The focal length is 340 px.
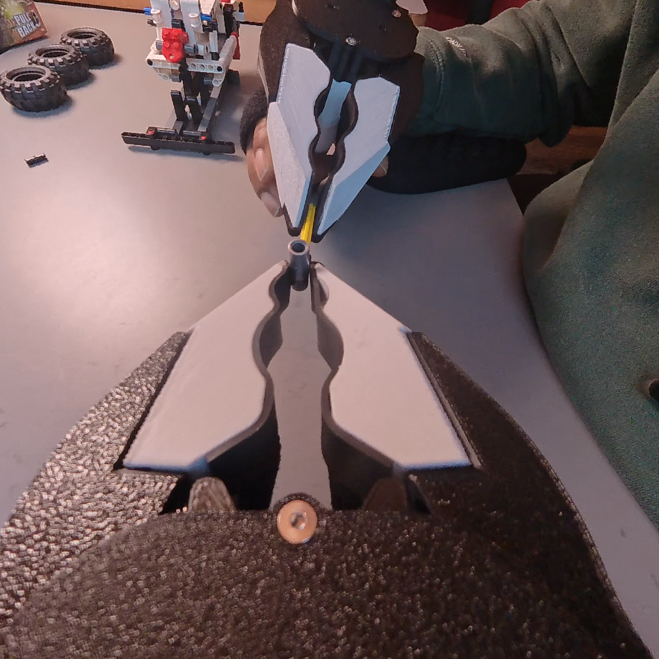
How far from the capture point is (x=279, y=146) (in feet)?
0.51

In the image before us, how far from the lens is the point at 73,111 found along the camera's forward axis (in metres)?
0.32

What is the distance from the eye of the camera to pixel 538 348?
0.771 feet

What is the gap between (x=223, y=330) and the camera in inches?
3.77

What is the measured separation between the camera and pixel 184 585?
0.154 feet

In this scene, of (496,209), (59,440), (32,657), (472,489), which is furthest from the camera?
(496,209)

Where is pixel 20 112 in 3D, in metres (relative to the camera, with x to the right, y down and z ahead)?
(-0.311, -0.219, 0.310)

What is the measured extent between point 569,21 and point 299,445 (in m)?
0.38

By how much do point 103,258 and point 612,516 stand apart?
333 millimetres

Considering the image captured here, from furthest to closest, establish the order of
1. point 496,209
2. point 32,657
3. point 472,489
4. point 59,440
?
point 496,209 > point 59,440 > point 472,489 > point 32,657

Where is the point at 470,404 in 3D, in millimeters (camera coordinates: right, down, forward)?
(31, 16, 80)

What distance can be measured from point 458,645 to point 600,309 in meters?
0.21

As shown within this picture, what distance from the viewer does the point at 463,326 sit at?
0.24m

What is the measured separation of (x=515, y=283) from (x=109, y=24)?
63.8 cm

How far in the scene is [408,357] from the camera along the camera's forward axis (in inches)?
3.59

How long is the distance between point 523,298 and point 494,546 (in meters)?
0.24

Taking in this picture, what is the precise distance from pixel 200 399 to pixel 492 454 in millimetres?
61

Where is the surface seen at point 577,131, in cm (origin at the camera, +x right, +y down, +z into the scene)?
(28.8, -23.4, 40.6)

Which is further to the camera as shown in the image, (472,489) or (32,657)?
(472,489)

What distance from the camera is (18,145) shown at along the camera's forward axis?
28.3cm

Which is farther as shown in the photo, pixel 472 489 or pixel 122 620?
pixel 472 489

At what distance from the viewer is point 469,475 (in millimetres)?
67
